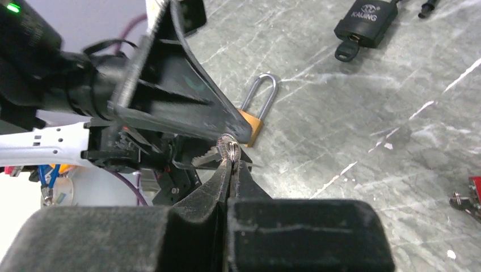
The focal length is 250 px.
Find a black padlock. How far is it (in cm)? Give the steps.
Position in the image: (361, 28)
Edges: (346, 14), (382, 39)
Span in the image = sqrt((382 - 346)**2 + (39 - 14)**2) = 44 px
True span ~ 5.5 cm
Distance from the camera = focal length * true span / span in the image = 250 * 5.5 / 44 = 31.2 cm
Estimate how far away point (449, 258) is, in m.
0.22
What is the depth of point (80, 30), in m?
0.53
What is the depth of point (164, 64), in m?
0.17
